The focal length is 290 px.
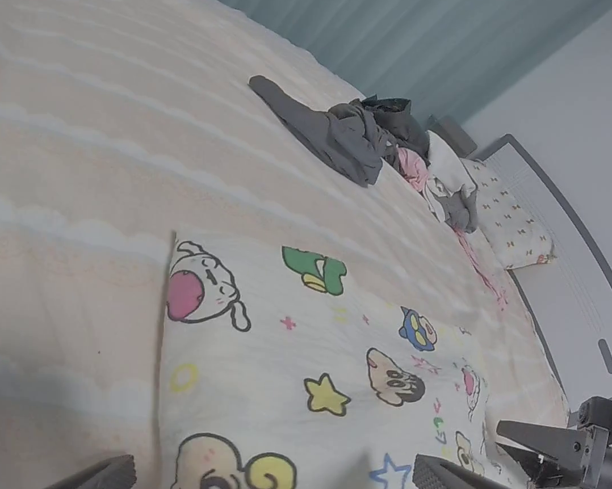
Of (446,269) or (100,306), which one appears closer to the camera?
(100,306)

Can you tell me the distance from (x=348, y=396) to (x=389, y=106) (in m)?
0.647

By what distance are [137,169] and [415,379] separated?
209mm

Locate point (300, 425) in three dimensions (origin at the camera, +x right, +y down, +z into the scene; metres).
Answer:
(-0.001, 0.061, 0.087)

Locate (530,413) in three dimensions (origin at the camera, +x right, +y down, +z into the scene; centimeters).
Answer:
(48.5, 31.6, 46.8)

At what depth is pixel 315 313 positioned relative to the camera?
0.470 ft

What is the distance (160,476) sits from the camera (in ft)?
0.251

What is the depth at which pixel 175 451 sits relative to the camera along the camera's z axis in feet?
0.228

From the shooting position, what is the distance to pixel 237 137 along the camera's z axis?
273 mm

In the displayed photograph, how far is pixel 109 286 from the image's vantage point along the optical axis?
0.114m

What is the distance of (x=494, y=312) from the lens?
1.900ft

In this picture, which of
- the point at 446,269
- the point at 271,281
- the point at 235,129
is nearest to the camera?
the point at 271,281

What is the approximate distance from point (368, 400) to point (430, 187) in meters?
0.690

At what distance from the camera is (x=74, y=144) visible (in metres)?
0.147

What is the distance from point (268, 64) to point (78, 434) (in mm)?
607

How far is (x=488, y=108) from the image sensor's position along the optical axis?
1715mm

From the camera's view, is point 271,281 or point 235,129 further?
point 235,129

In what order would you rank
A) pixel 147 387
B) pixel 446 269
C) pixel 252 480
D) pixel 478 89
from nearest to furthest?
pixel 252 480 → pixel 147 387 → pixel 446 269 → pixel 478 89

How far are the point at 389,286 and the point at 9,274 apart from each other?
0.292 meters

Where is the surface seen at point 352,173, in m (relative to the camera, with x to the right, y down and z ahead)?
(0.062, -0.095, 0.399)

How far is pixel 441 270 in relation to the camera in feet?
1.520

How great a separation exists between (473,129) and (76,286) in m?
2.177

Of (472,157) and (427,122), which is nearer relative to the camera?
(472,157)
